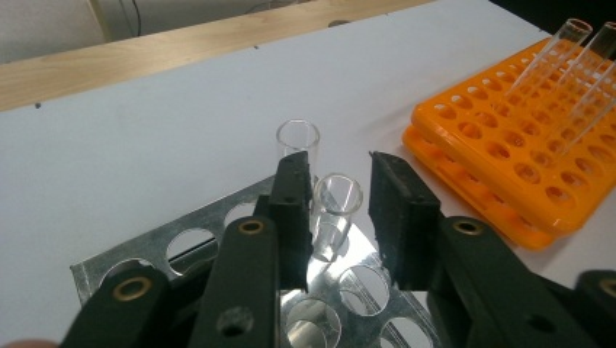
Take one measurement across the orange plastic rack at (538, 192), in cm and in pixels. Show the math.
Real size ≈ 12.3 cm
Opposite edges: (462, 82), (598, 205)
Size in the image = √((598 - 462)² + (205 - 82)²) = 183 px
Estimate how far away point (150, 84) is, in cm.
28.1
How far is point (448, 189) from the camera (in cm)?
24.5
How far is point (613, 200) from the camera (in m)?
0.260
